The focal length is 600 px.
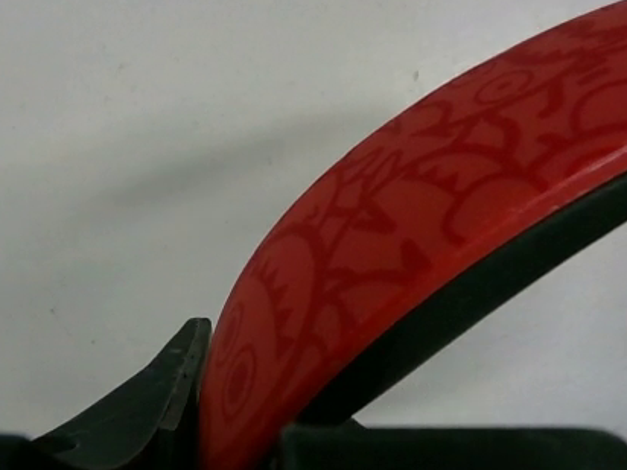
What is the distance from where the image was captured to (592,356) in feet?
1.256

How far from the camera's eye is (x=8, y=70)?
1.164 ft

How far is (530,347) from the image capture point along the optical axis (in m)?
0.382

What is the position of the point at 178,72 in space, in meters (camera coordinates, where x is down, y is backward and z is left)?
(-0.098, -0.356, 0.082)

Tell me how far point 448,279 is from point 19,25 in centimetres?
36.9

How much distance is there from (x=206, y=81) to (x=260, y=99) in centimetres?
3.5

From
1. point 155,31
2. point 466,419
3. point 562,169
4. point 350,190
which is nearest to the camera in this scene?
point 562,169

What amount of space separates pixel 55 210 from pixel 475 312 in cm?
35.4

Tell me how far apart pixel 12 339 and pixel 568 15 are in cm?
39.9

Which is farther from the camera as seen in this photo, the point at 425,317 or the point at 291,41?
the point at 291,41

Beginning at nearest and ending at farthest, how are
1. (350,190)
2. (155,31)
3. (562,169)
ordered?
(562,169) → (350,190) → (155,31)

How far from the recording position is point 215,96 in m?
0.359

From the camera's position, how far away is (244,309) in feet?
0.298

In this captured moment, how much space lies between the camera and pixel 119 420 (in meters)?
0.080

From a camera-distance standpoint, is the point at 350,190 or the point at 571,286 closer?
the point at 350,190

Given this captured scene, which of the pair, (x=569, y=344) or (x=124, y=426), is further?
(x=569, y=344)

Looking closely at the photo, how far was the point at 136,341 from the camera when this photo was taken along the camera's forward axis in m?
0.386

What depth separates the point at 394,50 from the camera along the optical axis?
355 mm

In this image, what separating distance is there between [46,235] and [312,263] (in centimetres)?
34.1

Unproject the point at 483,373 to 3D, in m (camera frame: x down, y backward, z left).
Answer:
(0.087, -0.386, -0.106)

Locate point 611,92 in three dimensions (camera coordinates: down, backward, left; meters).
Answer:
(-0.016, -0.073, -0.034)

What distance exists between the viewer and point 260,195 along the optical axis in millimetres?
369
